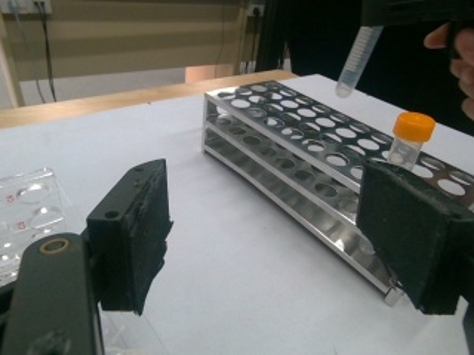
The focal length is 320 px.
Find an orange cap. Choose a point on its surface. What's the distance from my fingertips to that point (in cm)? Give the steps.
Where the fingertips would meet: at (259, 183), depth: about 11.2 cm
Orange cap: at (415, 123), depth: about 18.5 cm
Ahead = object depth - fingertip depth = 18.5 - 11.2 = 7.3 cm
Right of the fingertips: about 9.7 cm
Down from the fingertips: about -3.3 cm
Straight-line distance = sqrt(ahead^2 + right^2 + down^2) = sqrt(7.3^2 + 9.7^2 + (-3.3)^2) = 12.6 cm
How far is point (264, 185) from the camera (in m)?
0.304
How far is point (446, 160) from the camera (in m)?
0.429
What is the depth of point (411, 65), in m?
1.084
